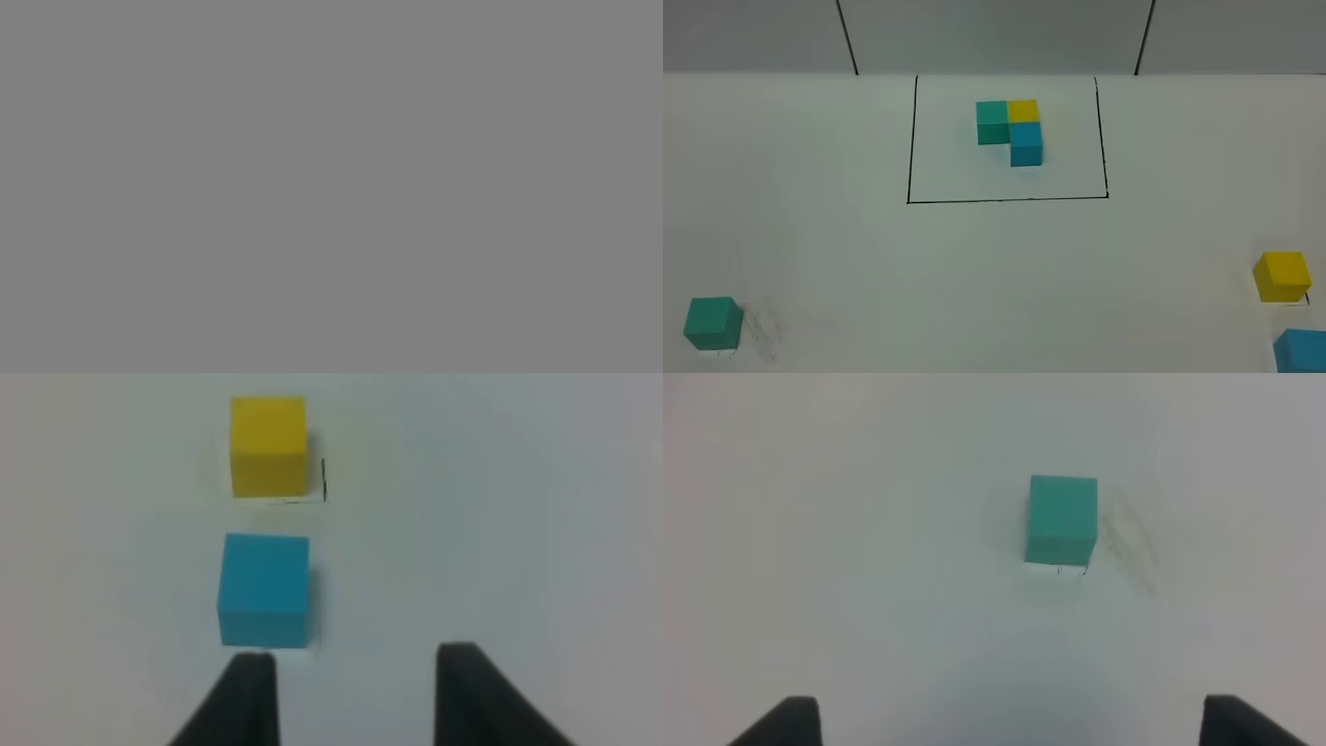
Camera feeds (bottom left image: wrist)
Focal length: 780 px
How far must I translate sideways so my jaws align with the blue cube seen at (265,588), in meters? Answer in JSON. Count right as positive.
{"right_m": -0.023}
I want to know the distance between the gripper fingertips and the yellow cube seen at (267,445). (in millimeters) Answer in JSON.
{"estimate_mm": 300}
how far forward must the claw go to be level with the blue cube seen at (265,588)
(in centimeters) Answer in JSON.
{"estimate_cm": 22.0}
